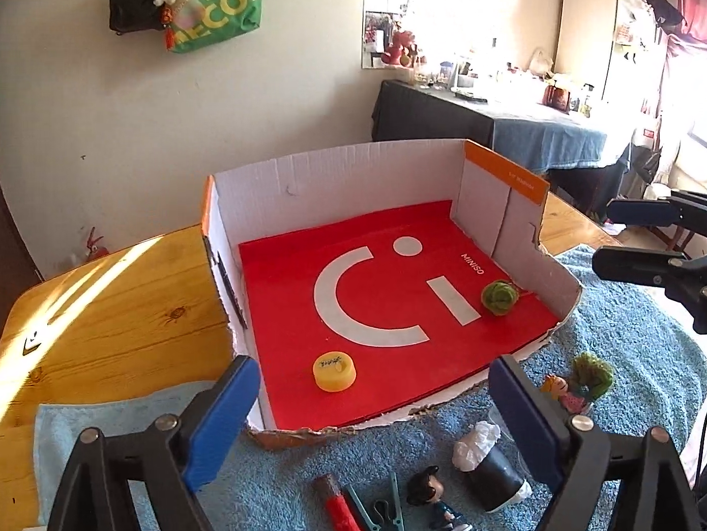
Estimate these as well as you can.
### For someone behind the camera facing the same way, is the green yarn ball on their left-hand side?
no

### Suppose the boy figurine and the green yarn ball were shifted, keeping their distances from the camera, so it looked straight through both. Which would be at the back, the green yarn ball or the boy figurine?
the green yarn ball

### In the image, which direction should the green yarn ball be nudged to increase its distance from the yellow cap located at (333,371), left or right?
right

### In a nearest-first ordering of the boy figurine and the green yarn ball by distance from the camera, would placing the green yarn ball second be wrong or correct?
correct

